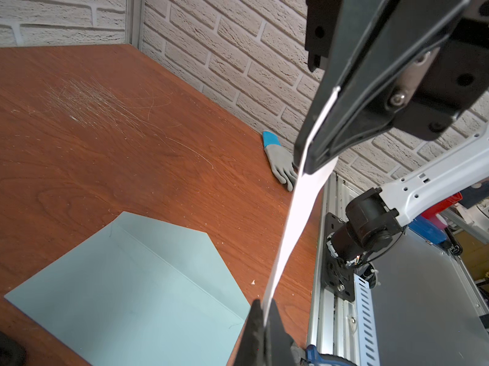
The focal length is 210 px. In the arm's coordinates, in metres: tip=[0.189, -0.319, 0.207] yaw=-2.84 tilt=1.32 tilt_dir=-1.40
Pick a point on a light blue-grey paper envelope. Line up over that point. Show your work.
Light blue-grey paper envelope: at (140, 299)
Where the gripper would land: (262, 310)
Gap right in the image: about -0.063 m
Gap up in the image: about 0.066 m
Image right, in the arm's axes = (cos(yaw), sin(yaw)) = (cos(-2.84), sin(-2.84)) = (-0.955, -0.297)
Image up, in the arm's axes = (-sin(yaw), cos(yaw)) = (0.297, -0.955)
Move = gap right * image right + gap up * image up = -0.063 * (-0.955, -0.297) + 0.066 * (0.297, -0.955) = (0.080, -0.044) m
Target = tip + move = (0.189, -0.319) + (0.080, -0.044) = (0.269, -0.363) m
Length of the move = sqrt(0.080^2 + (-0.044)^2) = 0.091 m
Lined up already (within 0.02 m)? 0.091 >= 0.02, so no
